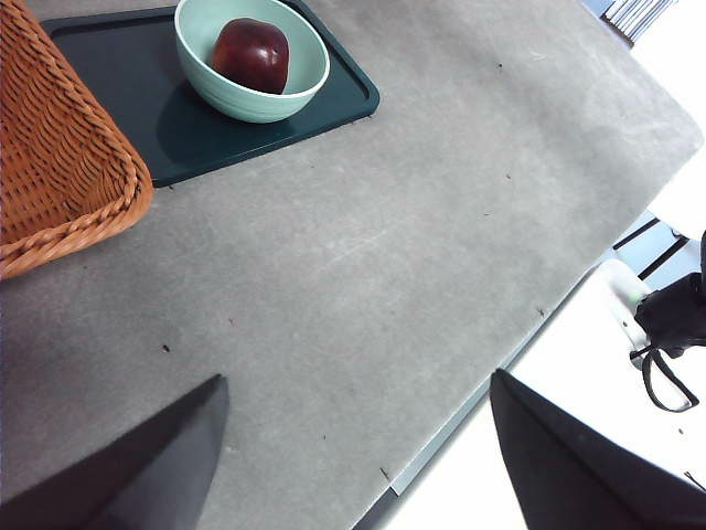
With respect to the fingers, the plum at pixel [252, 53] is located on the left.
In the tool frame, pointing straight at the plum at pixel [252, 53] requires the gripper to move up.
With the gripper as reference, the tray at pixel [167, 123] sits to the left.
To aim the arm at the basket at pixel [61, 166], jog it 187 mm left and 20 mm up.
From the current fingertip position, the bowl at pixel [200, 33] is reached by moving 132 mm left, 104 mm up and 344 mm forward.
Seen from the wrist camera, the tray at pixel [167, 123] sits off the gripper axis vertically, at 38 mm up.
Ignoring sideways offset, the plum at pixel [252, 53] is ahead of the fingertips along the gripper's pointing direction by 311 mm.
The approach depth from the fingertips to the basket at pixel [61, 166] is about 209 mm.
